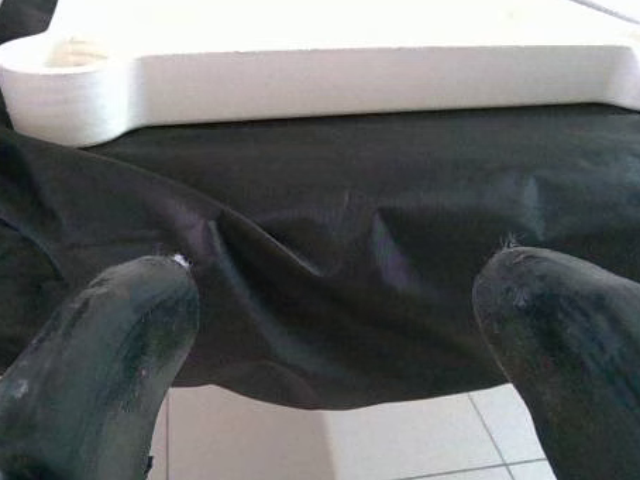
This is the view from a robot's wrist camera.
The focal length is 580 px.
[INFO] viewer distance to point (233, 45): 28.2 cm.
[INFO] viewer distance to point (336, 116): 31.5 cm.
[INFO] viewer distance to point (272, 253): 21.9 cm.
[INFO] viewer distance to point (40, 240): 19.8 cm.
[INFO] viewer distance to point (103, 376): 6.4 cm.
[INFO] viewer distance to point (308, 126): 29.7 cm.
